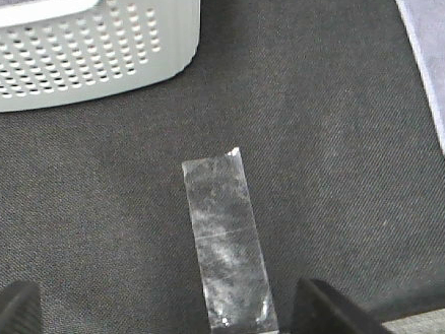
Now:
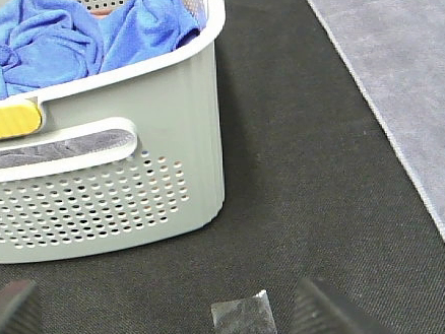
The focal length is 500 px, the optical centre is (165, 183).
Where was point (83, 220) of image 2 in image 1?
[39, 73]
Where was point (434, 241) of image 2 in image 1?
[417, 95]
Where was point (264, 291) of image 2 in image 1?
[237, 149]
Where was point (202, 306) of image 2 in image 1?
[173, 163]
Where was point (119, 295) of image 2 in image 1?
[84, 152]
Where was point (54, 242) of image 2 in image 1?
[6, 94]
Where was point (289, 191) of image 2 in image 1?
[270, 33]
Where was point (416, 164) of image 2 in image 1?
[412, 4]
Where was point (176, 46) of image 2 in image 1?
out of view
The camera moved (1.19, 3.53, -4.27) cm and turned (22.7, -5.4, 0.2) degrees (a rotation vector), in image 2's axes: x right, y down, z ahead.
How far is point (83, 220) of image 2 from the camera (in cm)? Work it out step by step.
Same point in image 1: (39, 73)
Lens distortion: small
Without the rotation = (39, 73) rotated by (-22.7, 5.4, -0.2) degrees = (89, 274)
Shift in y = 274 - 220 = 54 px
Pixels from centre = 274 - 183 = 91 px
Depth = (focal length * move down - pixels from centre * move ahead) / shift = (500 * 3.53 - 91 * (-4.27)) / 54 = (1765 - (-388.57)) / 54 = 2153.57 / 54 = 39.9 cm
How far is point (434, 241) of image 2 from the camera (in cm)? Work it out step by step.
Same point in image 1: (417, 95)
Lens distortion: small
Without the rotation = (417, 95) rotated by (-22.7, 5.4, -0.2) degrees = (482, 296)
Shift in y = 296 - 241 = 55 px
Pixels from centre = 296 - 183 = 113 px
Depth = (focal length * move down - pixels from centre * move ahead) / shift = (500 * 3.53 - 113 * (-4.27)) / 55 = (1765 - (-482.51)) / 55 = 2247.51 / 55 = 40.9 cm
